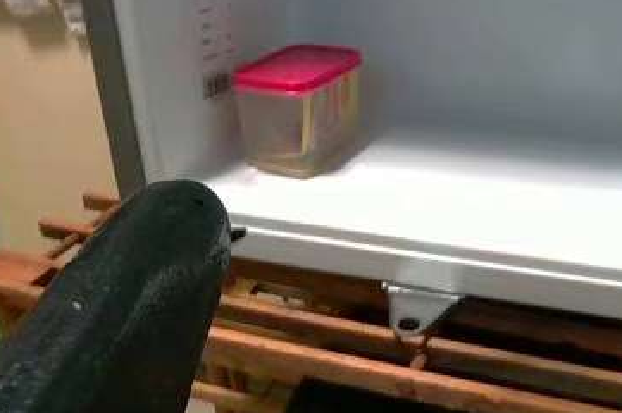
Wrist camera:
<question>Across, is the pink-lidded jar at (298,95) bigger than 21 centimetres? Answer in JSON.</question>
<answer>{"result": false}</answer>
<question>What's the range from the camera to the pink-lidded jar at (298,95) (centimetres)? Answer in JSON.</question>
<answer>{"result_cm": 44}</answer>
